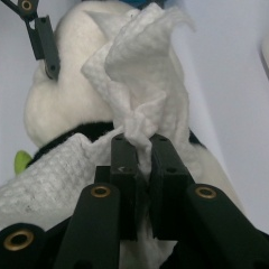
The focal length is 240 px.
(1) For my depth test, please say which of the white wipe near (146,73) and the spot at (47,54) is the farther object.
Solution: the spot at (47,54)
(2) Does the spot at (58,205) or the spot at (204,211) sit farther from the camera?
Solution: the spot at (58,205)
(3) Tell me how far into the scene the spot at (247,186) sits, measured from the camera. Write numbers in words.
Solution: twenty-five centimetres
